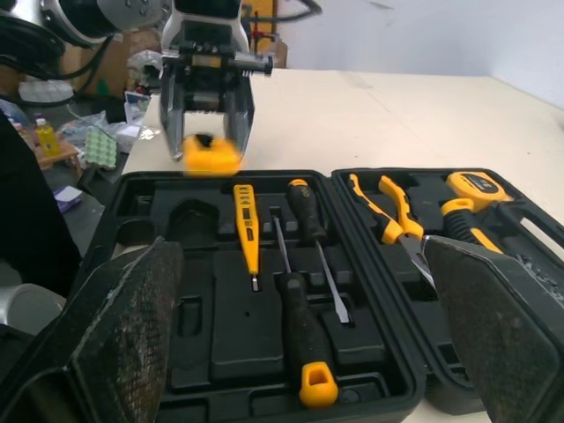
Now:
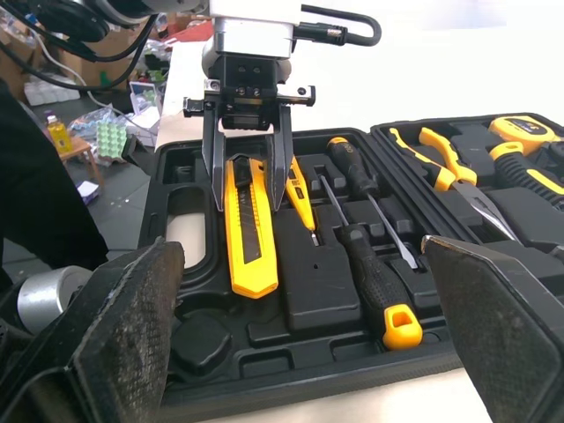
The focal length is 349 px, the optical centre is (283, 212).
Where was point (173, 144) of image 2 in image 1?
[135, 174]
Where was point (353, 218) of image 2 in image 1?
[296, 266]
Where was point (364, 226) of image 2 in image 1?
[304, 274]
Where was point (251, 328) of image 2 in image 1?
[174, 373]
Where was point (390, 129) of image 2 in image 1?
[350, 175]
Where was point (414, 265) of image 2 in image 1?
[345, 319]
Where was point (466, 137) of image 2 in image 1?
[422, 190]
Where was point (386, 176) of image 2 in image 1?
[336, 224]
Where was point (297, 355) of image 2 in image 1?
[213, 406]
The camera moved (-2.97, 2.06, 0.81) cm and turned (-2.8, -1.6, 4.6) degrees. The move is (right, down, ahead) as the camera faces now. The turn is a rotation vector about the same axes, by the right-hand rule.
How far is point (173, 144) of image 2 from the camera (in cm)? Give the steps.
Same point in image 1: (135, 174)
Lens distortion: small
Without the rotation = (135, 174) rotated by (2.8, 1.6, -4.6) degrees = (142, 169)
Shift in x = 142 - 173 = -31 px
Pixels from centre = 142 - 283 = -141 px
Depth = (focal length · move right - pixels from centre · move ahead) / shift = (349 · (-2.97) - (-141) · 0.81) / (-31) = (-1036.53 - (-114.21)) / (-31) = -922.32 / (-31) = 29.8 cm
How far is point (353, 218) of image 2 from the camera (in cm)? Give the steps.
Same point in image 1: (296, 266)
Lens distortion: small
Without the rotation = (296, 266) rotated by (2.8, 1.6, -4.6) degrees = (309, 247)
Shift in x = 309 - 353 = -44 px
Pixels from centre = 309 - 283 = 26 px
Depth = (focal length · move right - pixels from centre · move ahead) / shift = (349 · (-2.97) - 26 · 0.81) / (-44) = (-1036.53 - 21.06) / (-44) = -1057.59 / (-44) = 24.0 cm
